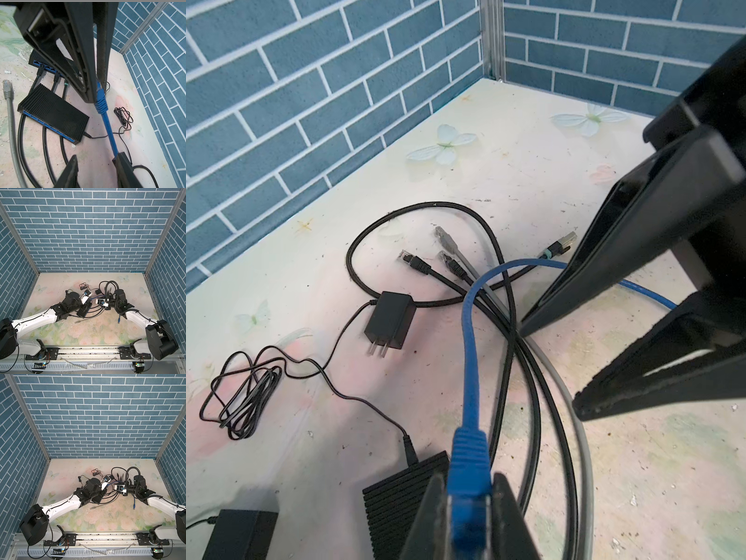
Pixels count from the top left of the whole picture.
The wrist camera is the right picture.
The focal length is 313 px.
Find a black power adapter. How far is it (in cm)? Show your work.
Location: (389, 320)
Edges: (369, 317), (407, 332)
Apparent span = √((407 − 369)² + (332 − 317)²) = 41 px
Real span ≈ 4.0 cm
Distance from the camera = focal length × real span / apparent span = 313 × 4.0 / 41 = 30.5 cm
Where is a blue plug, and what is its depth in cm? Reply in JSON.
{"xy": [468, 466], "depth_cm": 9.2}
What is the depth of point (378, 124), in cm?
54.5
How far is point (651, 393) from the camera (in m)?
0.11
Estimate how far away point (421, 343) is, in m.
0.33
